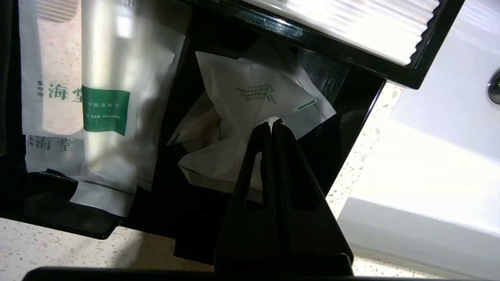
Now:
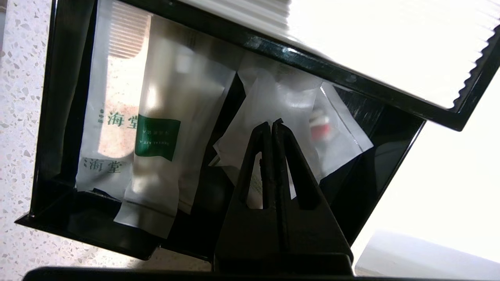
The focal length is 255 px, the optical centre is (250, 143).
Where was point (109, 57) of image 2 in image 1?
[39, 20]
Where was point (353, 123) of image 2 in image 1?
[314, 89]
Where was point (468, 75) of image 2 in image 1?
[425, 28]
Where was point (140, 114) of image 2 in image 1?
[83, 86]
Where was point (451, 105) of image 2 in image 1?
[408, 61]
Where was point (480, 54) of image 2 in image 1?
[437, 3]
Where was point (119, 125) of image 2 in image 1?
[63, 98]
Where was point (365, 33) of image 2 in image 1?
out of view
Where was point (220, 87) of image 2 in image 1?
[170, 53]
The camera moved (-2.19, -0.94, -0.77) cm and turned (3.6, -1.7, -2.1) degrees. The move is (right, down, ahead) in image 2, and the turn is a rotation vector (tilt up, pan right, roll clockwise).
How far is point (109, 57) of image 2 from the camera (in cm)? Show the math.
Same point in image 1: (39, 20)
Lens distortion: small
With the camera's turn undone = (39, 20) rotated by (-3.6, 1.7, 2.1) degrees = (61, 35)
Disparity in x = 61 − 109 = -48 px
Pixels from centre = 61 − 250 = -189 px
Depth = (focal length × move right − pixels from centre × move ahead) / disparity = (255 × (-2.19) − (-189) × (-0.77)) / (-48) = (-558.45 − 145.53) / (-48) = -703.98 / (-48) = 14.7 cm
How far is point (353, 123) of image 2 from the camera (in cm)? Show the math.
Same point in image 1: (314, 89)
Lens distortion: small
With the camera's turn undone = (314, 89) rotated by (-3.6, 1.7, 2.1) degrees = (323, 108)
Disparity in x = 323 − 353 = -30 px
Pixels from centre = 323 − 250 = 73 px
Depth = (focal length × move right − pixels from centre × move ahead) / disparity = (255 × (-2.19) − 73 × (-0.77)) / (-30) = (-558.45 − (-56.21)) / (-30) = -502.24 / (-30) = 16.7 cm
